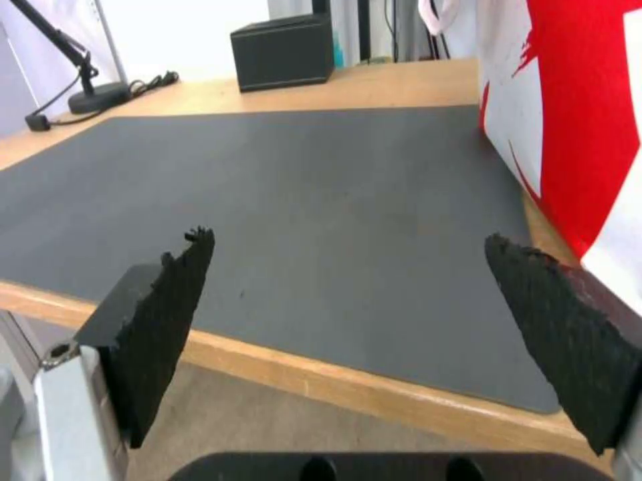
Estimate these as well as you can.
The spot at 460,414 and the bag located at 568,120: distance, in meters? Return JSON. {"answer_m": 0.142}
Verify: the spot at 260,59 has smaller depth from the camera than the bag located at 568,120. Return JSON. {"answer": false}
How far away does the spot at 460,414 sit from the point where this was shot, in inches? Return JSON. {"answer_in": 7.0}
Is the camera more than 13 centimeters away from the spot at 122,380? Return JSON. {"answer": false}
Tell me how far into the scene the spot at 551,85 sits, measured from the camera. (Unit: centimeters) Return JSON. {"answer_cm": 19.8}
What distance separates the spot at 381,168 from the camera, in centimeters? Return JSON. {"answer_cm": 37.6}
